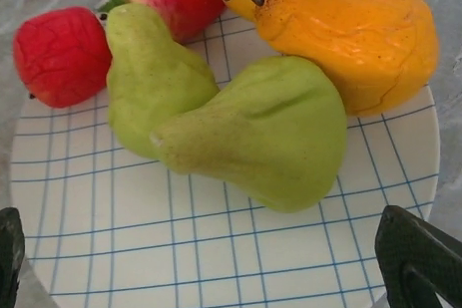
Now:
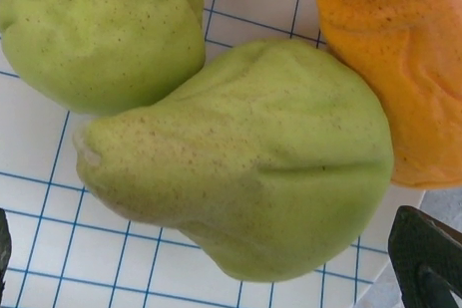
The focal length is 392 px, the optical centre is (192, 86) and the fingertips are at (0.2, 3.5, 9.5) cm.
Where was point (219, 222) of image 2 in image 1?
[236, 151]
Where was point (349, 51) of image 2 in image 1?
[285, 47]
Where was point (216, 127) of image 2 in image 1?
[214, 106]
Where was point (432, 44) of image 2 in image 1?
[311, 18]
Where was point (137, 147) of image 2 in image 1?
[173, 122]
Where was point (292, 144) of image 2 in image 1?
[258, 97]
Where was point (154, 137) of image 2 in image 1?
[181, 117]
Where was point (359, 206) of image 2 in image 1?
[320, 116]
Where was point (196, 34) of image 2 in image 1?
[204, 81]
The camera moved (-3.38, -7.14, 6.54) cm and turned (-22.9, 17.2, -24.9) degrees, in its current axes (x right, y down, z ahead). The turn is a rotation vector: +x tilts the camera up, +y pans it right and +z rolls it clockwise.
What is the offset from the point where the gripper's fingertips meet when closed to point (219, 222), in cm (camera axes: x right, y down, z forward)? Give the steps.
Same point in image 1: (236, 151)
Lens distortion: small
Without the rotation = (236, 151) rotated by (22.9, -17.2, 24.9) degrees = (122, -18)
Disparity in y = -18 - 222 = -240 px
Pixels from centre = -18 - 86 = -104 px
Depth = (focal length * move down - pixels from centre * move ahead) / disparity = (392 * (-7.14) - (-104) * 6.54) / (-240) = (-2798.88 - (-680.16)) / (-240) = -2118.72 / (-240) = 8.8 cm
Right of the camera = (x - centre x) * depth / focal length = (219 - 192) * 8.8 / 392 = 0.6 cm
Down from the camera = (y - centre y) * depth / focal length = (222 - 86) * 8.8 / 392 = 3.1 cm
From the fingertips = (right, down, depth) - fingertips = (0.6, 3.1, 8.8) - (0.2, 3.5, 9.5) = (0.4, -0.4, -0.7) cm
If I closed now, would that point be between the fingertips? yes
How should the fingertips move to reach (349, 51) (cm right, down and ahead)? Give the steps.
Same point in image 1: (285, 47)
Lens distortion: small
Without the rotation = (285, 47) rotated by (22.9, -17.2, 24.9) degrees = (216, -96)
Disparity in y = -96 - 51 = -147 px
Pixels from centre = -96 - 86 = -182 px
Depth = (focal length * move down - pixels from centre * move ahead) / disparity = (392 * (-7.14) - (-182) * 6.54) / (-147) = (-2798.88 - (-1190.28)) / (-147) = -1608.6 / (-147) = 10.9 cm
Right of the camera = (x - centre x) * depth / focal length = (349 - 192) * 10.9 / 392 = 4.4 cm
Down from the camera = (y - centre y) * depth / focal length = (51 - 86) * 10.9 / 392 = -1.0 cm
From the fingertips = (right, down, depth) - fingertips = (4.4, -1.0, 10.9) - (0.2, 3.5, 9.5) = (4.2, -4.5, 1.4) cm
If I closed now, would that point be between the fingertips? no
